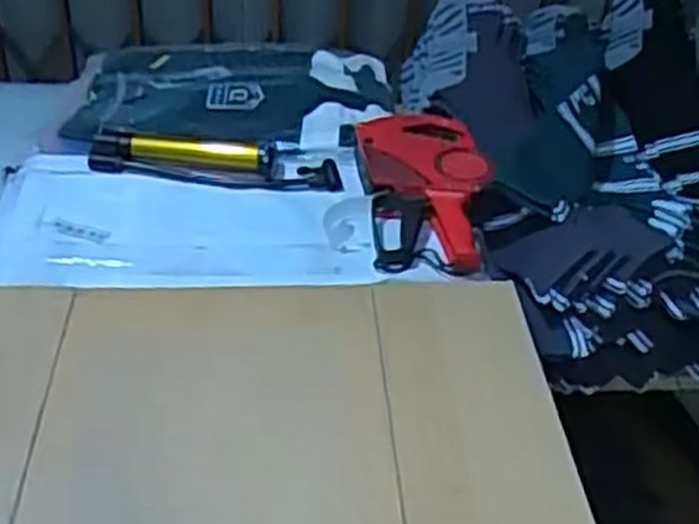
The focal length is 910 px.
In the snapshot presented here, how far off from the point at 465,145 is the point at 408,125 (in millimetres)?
78

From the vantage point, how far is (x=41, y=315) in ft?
2.430

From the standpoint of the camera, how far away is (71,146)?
94.6cm

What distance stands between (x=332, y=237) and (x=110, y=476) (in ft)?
1.103

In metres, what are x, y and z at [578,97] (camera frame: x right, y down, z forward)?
(0.246, -0.177, 0.981)

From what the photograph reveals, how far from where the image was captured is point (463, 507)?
0.637 m

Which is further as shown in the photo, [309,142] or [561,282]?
[309,142]

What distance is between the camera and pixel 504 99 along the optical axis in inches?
43.17

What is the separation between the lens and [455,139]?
93.0 cm

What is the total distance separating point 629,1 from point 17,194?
795 millimetres

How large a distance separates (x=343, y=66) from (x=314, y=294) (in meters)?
0.458

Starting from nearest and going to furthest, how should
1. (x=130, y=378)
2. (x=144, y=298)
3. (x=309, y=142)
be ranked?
1. (x=130, y=378)
2. (x=144, y=298)
3. (x=309, y=142)

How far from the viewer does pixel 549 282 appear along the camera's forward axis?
2.653 feet

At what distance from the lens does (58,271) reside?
2.664 ft

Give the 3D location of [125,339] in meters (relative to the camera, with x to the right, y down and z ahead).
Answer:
(-0.178, 0.061, 0.721)

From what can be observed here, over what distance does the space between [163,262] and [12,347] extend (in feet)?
0.529

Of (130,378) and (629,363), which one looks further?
(629,363)

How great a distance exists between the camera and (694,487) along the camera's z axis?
1.724m

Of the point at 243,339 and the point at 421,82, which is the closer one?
the point at 243,339

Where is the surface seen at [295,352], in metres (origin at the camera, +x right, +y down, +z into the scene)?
(-0.043, 0.071, 0.715)

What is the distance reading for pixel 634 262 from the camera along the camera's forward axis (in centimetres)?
79.4

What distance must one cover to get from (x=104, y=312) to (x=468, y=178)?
0.370 metres

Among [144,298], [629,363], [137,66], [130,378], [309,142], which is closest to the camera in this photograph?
[130,378]
